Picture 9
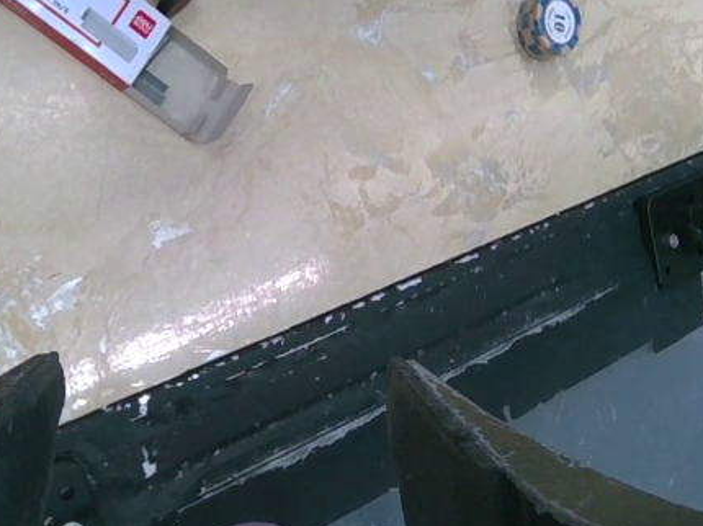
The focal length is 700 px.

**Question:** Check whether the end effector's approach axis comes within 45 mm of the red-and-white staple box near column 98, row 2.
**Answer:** No.

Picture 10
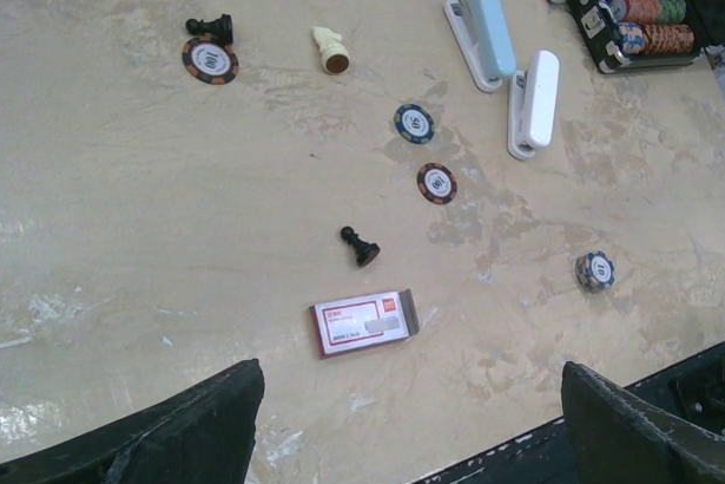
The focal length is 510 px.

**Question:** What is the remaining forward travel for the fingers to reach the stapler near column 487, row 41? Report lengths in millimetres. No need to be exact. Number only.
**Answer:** 425

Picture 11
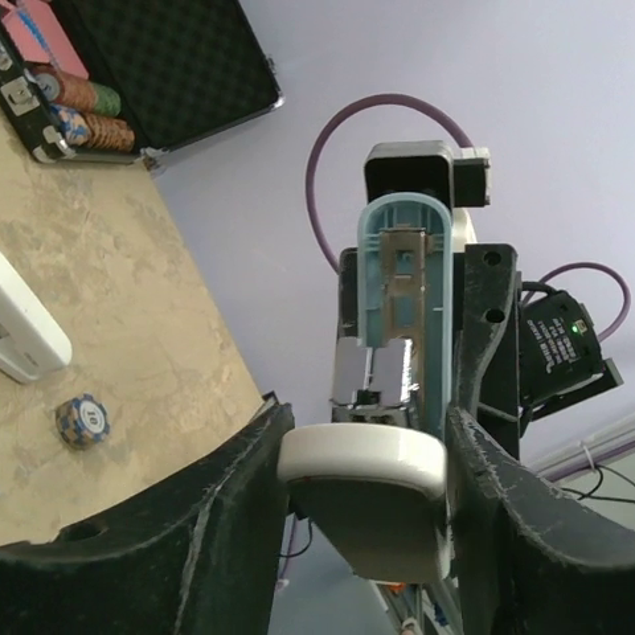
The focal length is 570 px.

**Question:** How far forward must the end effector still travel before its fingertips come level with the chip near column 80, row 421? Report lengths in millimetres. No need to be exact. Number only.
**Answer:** 150

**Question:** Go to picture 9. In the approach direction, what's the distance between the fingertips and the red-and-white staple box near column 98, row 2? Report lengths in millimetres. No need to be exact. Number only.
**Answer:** 207

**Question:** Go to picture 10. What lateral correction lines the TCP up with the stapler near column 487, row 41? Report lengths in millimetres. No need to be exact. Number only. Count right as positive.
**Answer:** 56

